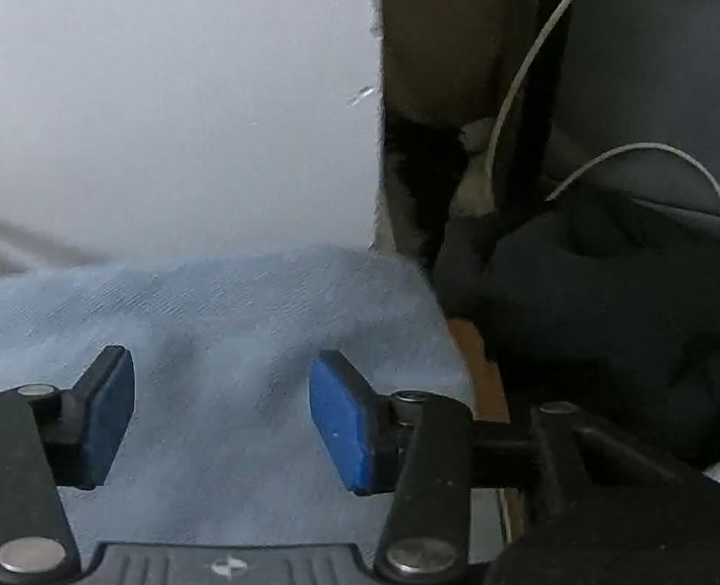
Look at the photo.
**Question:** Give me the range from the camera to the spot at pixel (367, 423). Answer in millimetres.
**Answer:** 96 millimetres

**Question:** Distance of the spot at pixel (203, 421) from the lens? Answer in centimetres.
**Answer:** 17.4 centimetres

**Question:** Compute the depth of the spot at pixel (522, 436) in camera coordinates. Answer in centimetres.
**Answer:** 8.9 centimetres

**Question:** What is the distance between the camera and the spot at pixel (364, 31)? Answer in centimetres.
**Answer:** 20.6 centimetres

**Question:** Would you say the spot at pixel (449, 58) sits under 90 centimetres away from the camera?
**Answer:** Yep

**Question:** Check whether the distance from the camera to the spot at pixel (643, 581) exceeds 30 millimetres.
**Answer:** Yep

